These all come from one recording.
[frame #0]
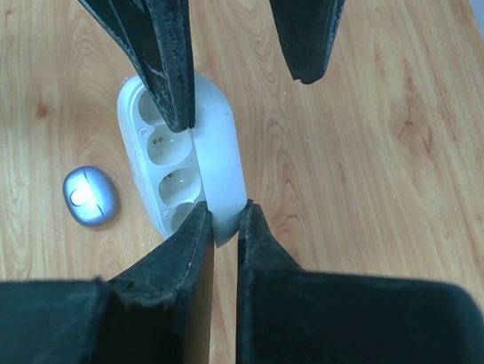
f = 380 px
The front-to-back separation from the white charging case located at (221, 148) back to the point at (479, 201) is 357 mm.
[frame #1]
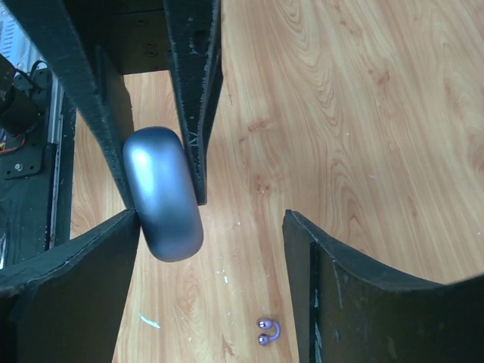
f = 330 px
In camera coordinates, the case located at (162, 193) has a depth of 133 mm.
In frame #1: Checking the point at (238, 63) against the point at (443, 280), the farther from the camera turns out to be the point at (238, 63).
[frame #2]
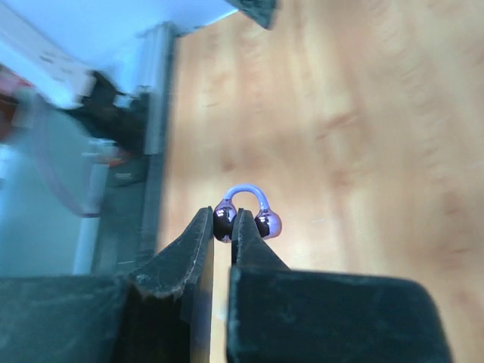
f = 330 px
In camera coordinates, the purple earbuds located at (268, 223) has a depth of 140 mm.
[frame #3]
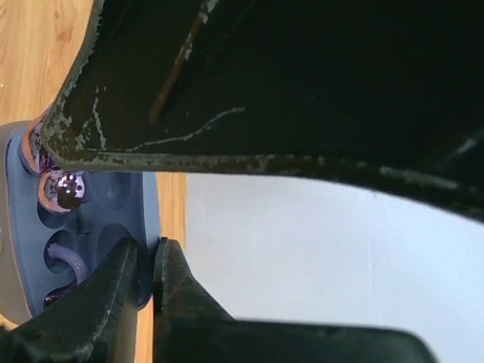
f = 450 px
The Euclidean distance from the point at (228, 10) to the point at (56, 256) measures 86 mm.
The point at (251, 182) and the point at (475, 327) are 280 mm apart.
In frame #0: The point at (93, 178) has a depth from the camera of 386 mm.
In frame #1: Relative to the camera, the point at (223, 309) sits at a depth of 382 mm.
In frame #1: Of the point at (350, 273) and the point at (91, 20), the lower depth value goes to the point at (350, 273).
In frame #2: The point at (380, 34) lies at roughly 461 mm from the camera.
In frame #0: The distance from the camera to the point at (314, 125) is 465 mm.
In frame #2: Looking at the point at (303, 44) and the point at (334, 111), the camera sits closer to the point at (334, 111).
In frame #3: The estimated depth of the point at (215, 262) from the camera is 597 mm.
